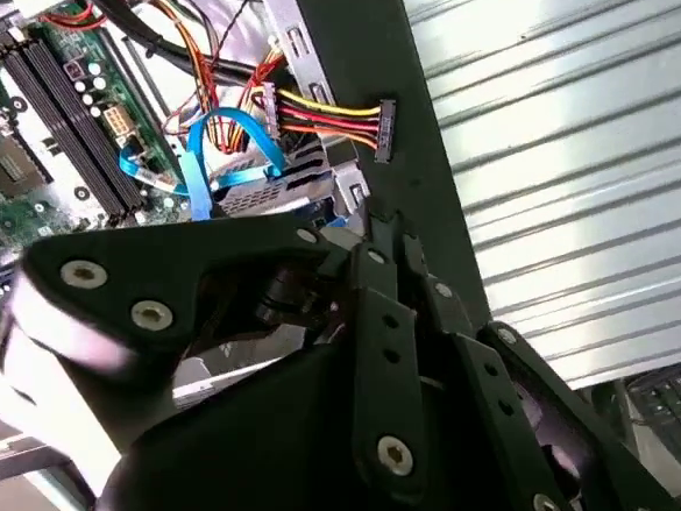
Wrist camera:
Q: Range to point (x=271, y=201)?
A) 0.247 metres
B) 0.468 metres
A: A) 0.247 metres
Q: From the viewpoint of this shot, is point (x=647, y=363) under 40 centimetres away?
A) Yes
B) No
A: B) No
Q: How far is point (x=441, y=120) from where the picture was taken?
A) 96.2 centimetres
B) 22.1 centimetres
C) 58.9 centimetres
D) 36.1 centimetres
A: D) 36.1 centimetres
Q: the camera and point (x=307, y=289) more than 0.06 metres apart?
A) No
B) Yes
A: B) Yes
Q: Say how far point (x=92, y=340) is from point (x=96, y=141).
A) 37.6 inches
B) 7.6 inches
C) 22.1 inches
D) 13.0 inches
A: D) 13.0 inches
